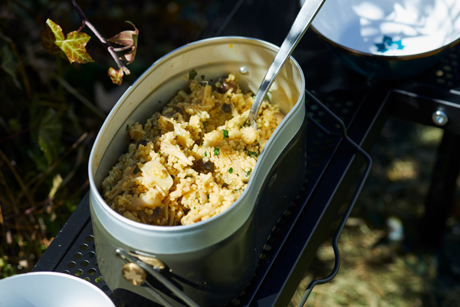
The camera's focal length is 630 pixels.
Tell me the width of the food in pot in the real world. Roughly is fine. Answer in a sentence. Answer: It measures about 8 centimetres.
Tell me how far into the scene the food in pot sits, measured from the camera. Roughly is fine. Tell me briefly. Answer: Around 44 centimetres.
